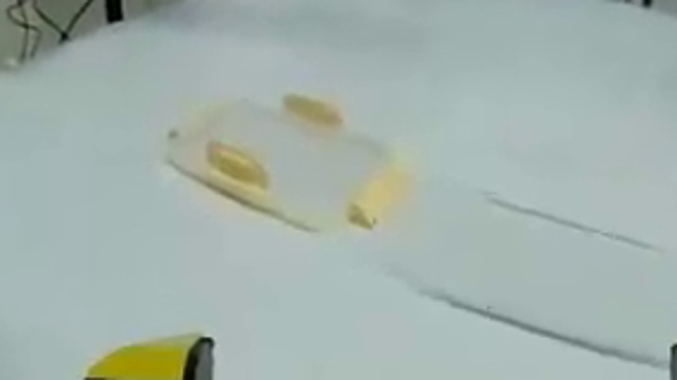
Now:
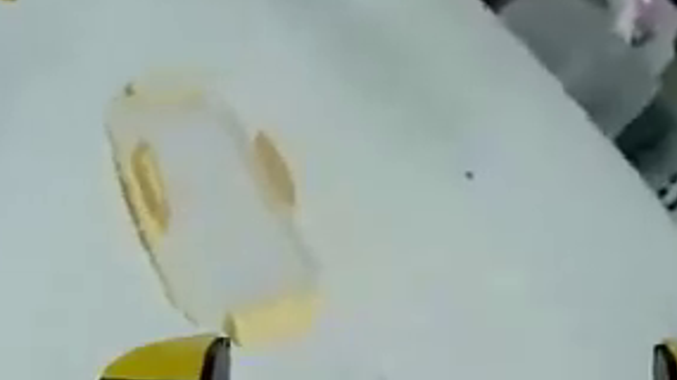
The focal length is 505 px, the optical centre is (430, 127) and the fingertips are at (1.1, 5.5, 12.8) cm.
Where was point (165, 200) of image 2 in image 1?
[256, 165]
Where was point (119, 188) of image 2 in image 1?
[205, 187]
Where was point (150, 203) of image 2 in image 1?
[244, 175]
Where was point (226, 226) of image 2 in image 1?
[303, 162]
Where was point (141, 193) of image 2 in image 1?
[230, 176]
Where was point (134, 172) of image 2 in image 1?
[215, 167]
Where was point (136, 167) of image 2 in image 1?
[216, 162]
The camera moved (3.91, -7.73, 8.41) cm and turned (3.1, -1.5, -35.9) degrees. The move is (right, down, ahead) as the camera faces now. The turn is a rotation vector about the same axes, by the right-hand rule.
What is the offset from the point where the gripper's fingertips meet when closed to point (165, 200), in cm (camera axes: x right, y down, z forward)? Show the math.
Match in image 1: (256, 165)
Lens distortion: too large to triangulate
Estimated depth ≈ 26.5 cm
Right of the camera ≈ -15.6 cm
Down from the camera ≈ 4.3 cm
From the fingertips = (right, down, depth) - fingertips = (-15.6, 4.3, 26.5) - (1.1, 5.5, 12.8) = (-16.7, -1.2, 13.7) cm
Would the fingertips close on that exact spot? no
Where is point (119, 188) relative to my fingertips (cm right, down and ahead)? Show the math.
Match in image 1: (205, 187)
Lens distortion: too large to triangulate
Estimated depth ≈ 26.8 cm
Right of the camera ≈ -19.2 cm
Down from the camera ≈ 3.8 cm
From the fingertips = (right, down, depth) - fingertips = (-19.2, 3.8, 26.8) - (1.1, 5.5, 12.8) = (-20.3, -1.7, 14.0) cm
Would the fingertips close on that exact spot? no
